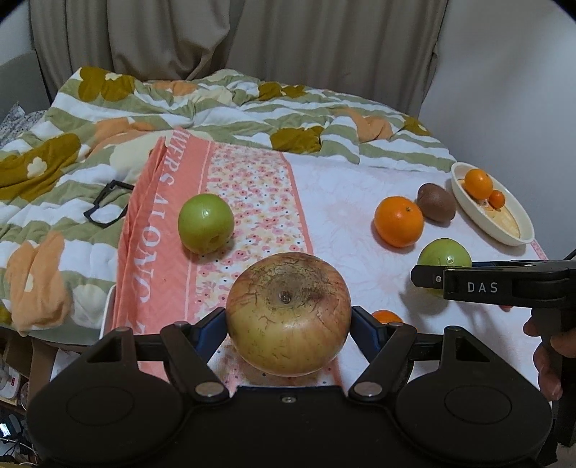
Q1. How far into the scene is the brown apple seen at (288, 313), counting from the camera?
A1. approximately 124mm

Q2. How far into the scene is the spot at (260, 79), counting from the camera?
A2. approximately 1222mm

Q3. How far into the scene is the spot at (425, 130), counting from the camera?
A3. approximately 1070mm

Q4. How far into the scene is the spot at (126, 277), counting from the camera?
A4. approximately 183mm

